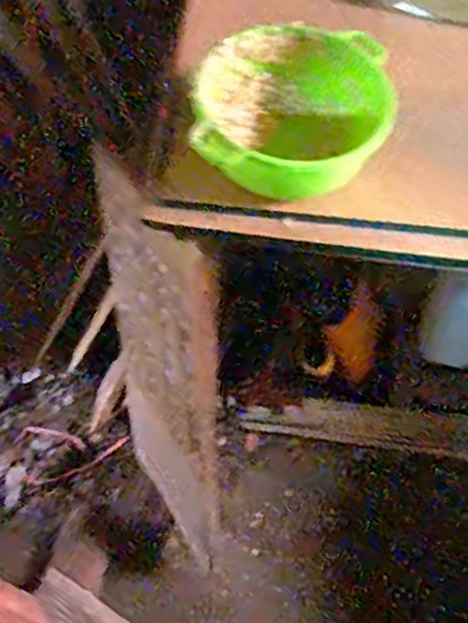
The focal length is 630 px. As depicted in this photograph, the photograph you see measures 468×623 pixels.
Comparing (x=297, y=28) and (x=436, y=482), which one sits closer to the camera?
(x=297, y=28)

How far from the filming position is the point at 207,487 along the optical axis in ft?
4.402

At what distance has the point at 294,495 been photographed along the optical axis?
4.308ft

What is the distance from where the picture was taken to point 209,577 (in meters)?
1.265

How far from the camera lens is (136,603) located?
4.118 feet

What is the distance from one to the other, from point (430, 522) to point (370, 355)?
0.342 metres

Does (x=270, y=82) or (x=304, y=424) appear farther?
(x=304, y=424)

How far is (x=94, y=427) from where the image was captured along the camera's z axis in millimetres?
1435

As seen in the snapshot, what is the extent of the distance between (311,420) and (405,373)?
0.220 metres

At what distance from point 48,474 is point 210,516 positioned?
1.312 feet

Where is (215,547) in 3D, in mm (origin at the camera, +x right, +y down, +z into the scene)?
(-37, 480, 1289)

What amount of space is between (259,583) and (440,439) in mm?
470

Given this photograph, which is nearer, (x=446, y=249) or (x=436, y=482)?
(x=446, y=249)

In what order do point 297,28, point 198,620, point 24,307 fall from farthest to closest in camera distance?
point 24,307
point 198,620
point 297,28

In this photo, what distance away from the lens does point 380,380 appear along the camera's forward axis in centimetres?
131.4

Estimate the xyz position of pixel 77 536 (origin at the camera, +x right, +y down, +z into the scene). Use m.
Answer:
(-0.333, 0.480, 1.363)

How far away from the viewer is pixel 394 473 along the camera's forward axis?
127.3cm

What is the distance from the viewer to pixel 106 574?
4.278ft

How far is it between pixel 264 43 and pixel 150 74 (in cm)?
82.0

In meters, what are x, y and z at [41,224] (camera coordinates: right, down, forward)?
(-0.510, -0.232, 1.687)

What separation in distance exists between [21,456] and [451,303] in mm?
1034

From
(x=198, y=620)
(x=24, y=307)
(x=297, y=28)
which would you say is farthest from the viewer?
(x=24, y=307)

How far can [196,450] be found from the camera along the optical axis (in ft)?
4.477
